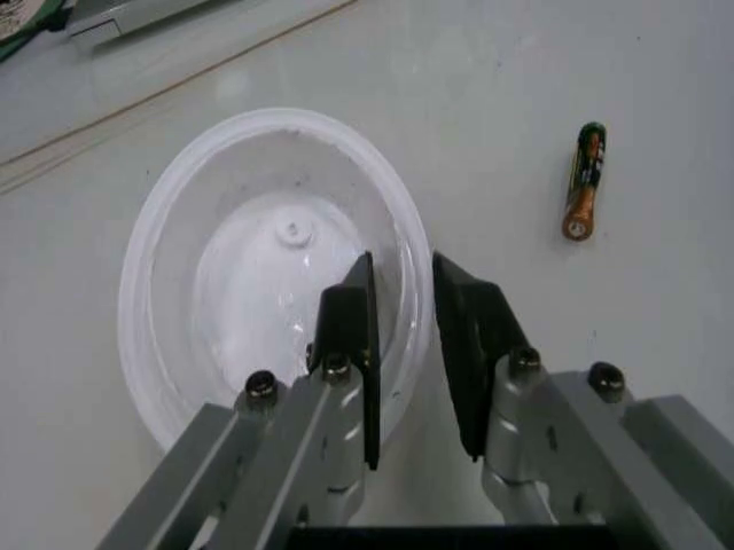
### Report the depth value at the white plastic lid at pixel (240, 264). Answer in inches. Answer in JSON.
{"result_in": 6.3}

### How far is the white plastic lid at pixel (240, 264) located from the small battery at pixel (583, 183)? Answer in inches. Answer in JSON.
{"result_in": 5.3}

### how much farther is the spot at pixel (696, 67) compared to the small battery at pixel (583, 183)
Answer in inches. Answer in JSON.
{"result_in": 1.2}

### How far away does the spot at pixel (177, 49) sit from the point where this was shot? Answer in inches. Answer in JSON.
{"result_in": 10.0}

### For this image, determine the depth of the spot at pixel (104, 22). Answer in inches. Answer in JSON.
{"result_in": 10.3}

